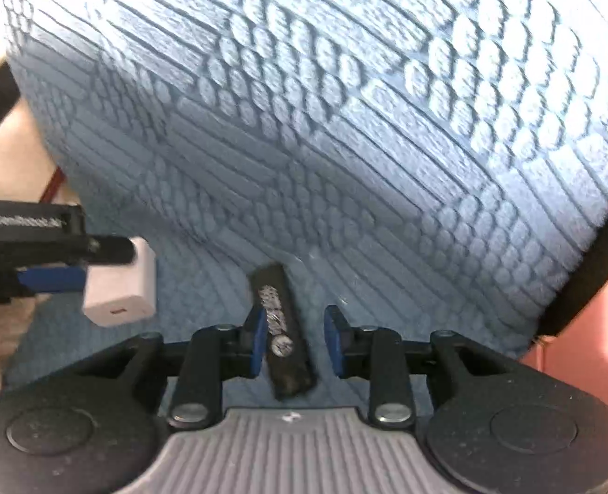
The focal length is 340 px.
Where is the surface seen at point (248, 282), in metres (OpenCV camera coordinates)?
(-0.031, 0.020, 0.194)

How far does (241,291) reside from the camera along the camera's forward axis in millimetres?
196

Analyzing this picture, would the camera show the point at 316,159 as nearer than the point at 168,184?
Yes

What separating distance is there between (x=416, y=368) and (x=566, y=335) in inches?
3.26

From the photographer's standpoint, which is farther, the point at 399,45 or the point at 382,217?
the point at 382,217

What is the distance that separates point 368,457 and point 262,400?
12.2 centimetres

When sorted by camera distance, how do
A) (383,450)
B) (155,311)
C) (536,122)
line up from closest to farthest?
(383,450)
(536,122)
(155,311)

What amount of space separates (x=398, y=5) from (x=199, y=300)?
17.8cm

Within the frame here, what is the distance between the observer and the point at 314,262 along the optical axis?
0.191 metres

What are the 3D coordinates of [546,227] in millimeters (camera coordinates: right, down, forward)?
(90, -6, 107)

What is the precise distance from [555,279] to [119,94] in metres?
0.213

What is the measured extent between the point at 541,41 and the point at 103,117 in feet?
0.630

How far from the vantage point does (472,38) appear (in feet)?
0.247

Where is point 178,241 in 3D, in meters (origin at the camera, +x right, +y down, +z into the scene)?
(-0.082, -0.003, 0.219)

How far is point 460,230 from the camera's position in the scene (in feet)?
0.432

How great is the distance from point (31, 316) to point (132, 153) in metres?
0.155

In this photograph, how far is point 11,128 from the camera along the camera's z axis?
0.536 ft

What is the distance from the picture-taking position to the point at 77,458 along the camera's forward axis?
0.040 meters

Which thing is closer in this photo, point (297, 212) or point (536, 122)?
point (536, 122)

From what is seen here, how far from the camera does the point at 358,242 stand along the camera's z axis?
0.545 ft

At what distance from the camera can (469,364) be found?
7.9cm

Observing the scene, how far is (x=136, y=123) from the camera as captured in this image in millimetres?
150

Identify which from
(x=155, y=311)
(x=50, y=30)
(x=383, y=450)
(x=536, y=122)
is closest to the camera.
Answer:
(x=383, y=450)
